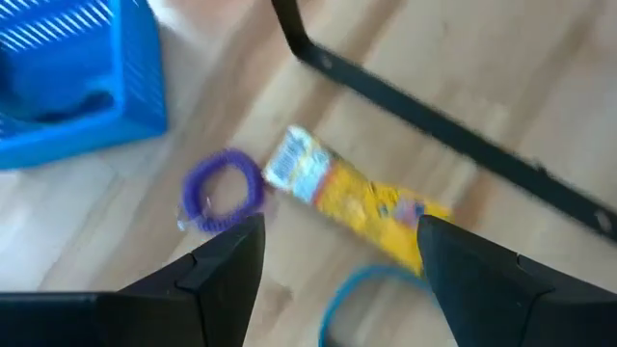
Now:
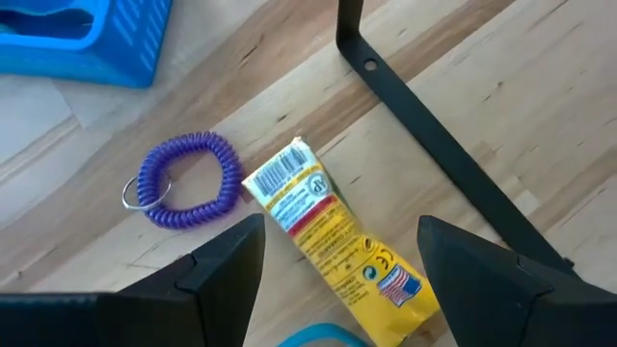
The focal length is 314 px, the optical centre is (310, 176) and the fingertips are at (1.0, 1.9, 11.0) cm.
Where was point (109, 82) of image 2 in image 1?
[138, 138]
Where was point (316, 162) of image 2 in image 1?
[313, 140]
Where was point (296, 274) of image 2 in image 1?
[329, 236]
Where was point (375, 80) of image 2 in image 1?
[335, 72]
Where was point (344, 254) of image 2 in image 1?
[360, 205]
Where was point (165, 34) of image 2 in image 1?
[164, 85]
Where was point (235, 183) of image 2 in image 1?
[258, 182]
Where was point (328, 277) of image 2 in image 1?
[353, 227]
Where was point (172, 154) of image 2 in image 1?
[202, 176]
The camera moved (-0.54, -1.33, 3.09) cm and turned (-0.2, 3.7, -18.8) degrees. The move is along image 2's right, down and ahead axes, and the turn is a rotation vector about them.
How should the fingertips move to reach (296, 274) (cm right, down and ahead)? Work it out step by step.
Same point in image 1: (329, 236)
Lens distortion: small
Without the rotation = (329, 236) rotated by (0.2, -3.7, 18.8) degrees = (289, 235)
Parallax in y = 235 − 274 = -39 px
Pixels from centre = 235 − 176 = 59 px
Depth = (focal length × move down − pixels from centre × move ahead) / parallax = (314 × (-1.33) − 59 × 3.09) / (-39) = (-417.62 − 182.31) / (-39) = -599.93 / (-39) = 15.4 cm
Right of the camera = (x − centre x) × depth / focal length = (296 − 310) × 15.4 / 314 = -0.7 cm
Down from the camera = (y − centre y) × depth / focal length = (274 − 176) × 15.4 / 314 = 4.8 cm
Offset = (right, down, depth) − fingertips = (-0.7, 4.8, 15.4) − (1.0, 1.9, 11.0) = (-1.7, 2.9, 4.4) cm
Between the fingers? no
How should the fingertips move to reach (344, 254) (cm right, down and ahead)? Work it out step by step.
Same point in image 1: (360, 205)
Lens distortion: small
Without the rotation = (360, 205) rotated by (0.2, -3.7, 18.8) degrees = (328, 215)
Parallax in y = 215 − 254 = -39 px
Pixels from centre = 215 − 176 = 39 px
Depth = (focal length × move down − pixels from centre × move ahead) / parallax = (314 × (-1.33) − 39 × 3.09) / (-39) = (-417.62 − 120.51) / (-39) = -538.13 / (-39) = 13.8 cm
Right of the camera = (x − centre x) × depth / focal length = (344 − 310) × 13.8 / 314 = 1.5 cm
Down from the camera = (y − centre y) × depth / focal length = (254 − 176) × 13.8 / 314 = 3.4 cm
Offset = (right, down, depth) − fingertips = (1.5, 3.4, 13.8) − (1.0, 1.9, 11.0) = (0.5, 1.5, 2.8) cm
Between the fingers? no
